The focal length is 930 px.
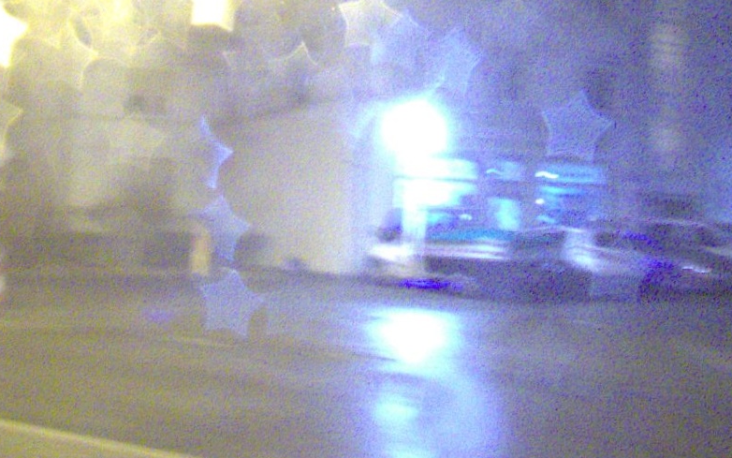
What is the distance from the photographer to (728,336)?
12238mm

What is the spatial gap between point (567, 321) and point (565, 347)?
3.14 m

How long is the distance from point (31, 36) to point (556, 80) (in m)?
17.8

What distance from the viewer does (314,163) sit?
26.6 m

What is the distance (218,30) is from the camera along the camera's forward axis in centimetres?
3262

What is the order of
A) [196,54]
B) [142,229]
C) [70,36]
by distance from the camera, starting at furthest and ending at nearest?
[196,54] > [70,36] > [142,229]

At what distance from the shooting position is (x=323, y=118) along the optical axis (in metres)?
26.1

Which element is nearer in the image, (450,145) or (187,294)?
(187,294)

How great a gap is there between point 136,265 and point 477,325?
13.2m

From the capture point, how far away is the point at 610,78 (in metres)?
30.4

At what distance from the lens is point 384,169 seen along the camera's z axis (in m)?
25.5

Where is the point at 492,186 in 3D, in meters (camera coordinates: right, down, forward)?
(3.64, -1.20, 27.51)

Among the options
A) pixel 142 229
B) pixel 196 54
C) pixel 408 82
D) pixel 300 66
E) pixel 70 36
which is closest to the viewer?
pixel 142 229

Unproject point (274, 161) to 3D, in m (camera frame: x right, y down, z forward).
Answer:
(-2.85, -2.03, 28.82)

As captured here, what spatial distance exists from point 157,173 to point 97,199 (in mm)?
2278

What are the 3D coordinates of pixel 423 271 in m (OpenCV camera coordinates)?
(1.27, 0.93, 21.41)

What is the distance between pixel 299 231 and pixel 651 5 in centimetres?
1379

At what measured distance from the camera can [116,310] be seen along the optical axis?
1438 cm

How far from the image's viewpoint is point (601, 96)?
32.1 meters

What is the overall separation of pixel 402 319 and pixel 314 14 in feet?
50.6

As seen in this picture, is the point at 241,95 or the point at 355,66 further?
the point at 241,95

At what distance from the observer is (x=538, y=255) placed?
1942 cm

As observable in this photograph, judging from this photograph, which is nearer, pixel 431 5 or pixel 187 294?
pixel 187 294
